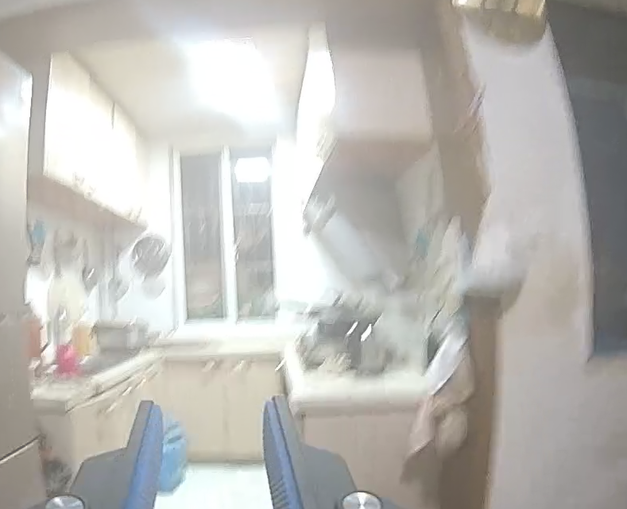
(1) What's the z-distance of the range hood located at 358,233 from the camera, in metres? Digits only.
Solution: 2.32
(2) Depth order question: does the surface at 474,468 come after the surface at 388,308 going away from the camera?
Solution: No
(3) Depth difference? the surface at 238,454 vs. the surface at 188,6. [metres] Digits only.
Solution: 1.54
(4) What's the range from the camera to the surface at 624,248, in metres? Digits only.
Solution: 1.51
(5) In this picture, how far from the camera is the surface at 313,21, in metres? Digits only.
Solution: 1.60
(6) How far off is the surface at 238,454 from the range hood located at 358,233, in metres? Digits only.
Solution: 1.69
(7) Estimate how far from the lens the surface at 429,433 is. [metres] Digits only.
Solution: 1.44
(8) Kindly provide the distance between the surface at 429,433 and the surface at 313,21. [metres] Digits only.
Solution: 1.43
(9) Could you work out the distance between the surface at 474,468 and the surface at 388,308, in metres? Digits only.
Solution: 1.19
